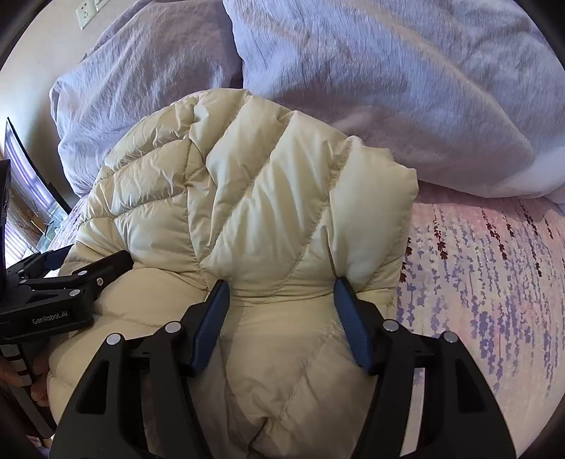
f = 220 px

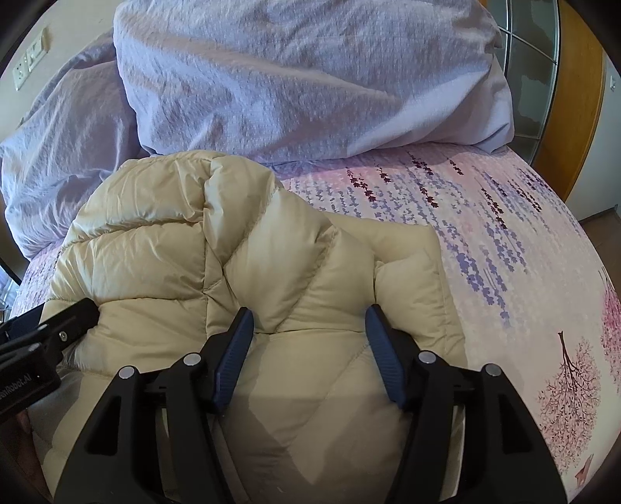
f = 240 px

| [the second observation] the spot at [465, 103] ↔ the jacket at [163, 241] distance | 36 centimeters |
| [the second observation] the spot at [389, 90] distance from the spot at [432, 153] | 12 centimeters |
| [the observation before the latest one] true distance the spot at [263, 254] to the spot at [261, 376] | 6 centimeters |
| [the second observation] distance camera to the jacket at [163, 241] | 10 centimeters |
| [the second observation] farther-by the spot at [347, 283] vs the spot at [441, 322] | 2 centimeters |
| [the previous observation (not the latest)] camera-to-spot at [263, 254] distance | 10 centimeters |
